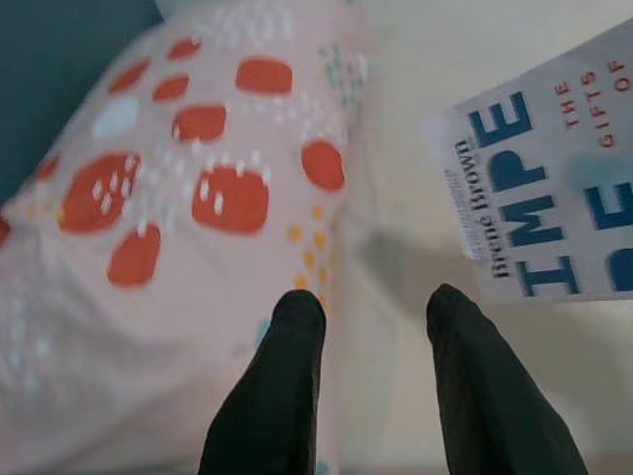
Tell me the depth offset from the book located at 592,205 to the spot at pixel 316,3. -> ~12.7 inches
Tell me the depth offset from the spot at pixel 576,180 to the spot at pixel 434,141. -> ~3.3 inches
Tell me the depth offset from the spot at pixel 122,435 to the spot at pixel 243,151. -> ~3.2 inches
Tell me the depth offset from the spot at pixel 453,356 to the spot at pixel 628,185. -> ~7.8 inches
Judging from the image, how far is the spot at pixel 316,3 from the book located at 592,205? -> ~17.9 inches
